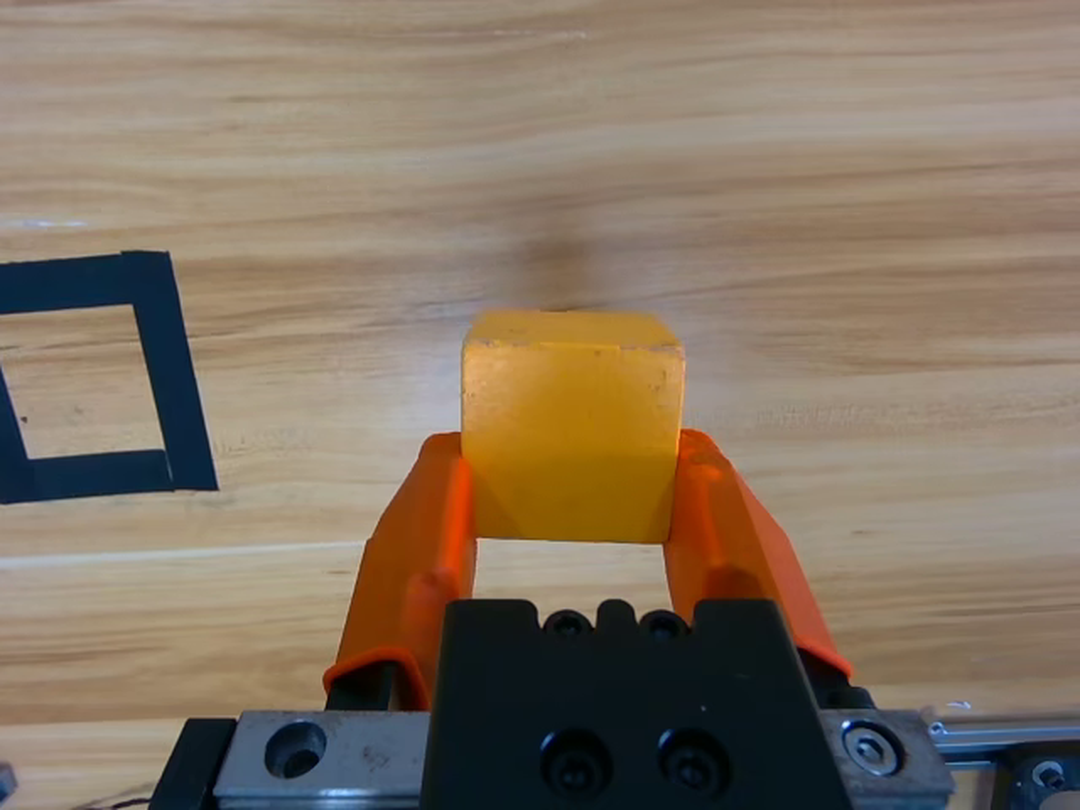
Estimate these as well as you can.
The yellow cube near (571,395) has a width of 4.1 centimetres.
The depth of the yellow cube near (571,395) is 12.5 centimetres.
